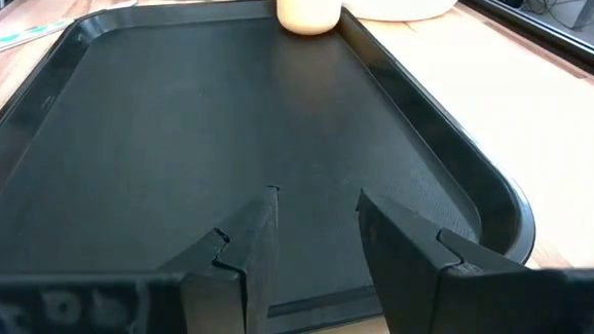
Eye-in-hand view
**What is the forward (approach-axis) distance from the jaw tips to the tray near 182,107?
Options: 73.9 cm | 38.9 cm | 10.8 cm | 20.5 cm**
20.5 cm

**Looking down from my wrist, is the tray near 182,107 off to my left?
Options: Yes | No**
Yes

